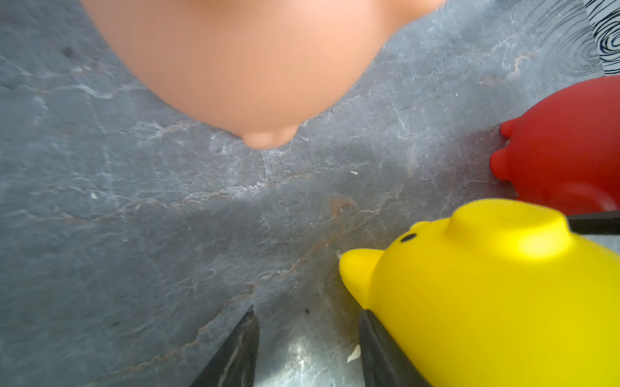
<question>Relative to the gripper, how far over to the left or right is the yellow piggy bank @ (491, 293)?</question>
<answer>right 5.5 cm</answer>
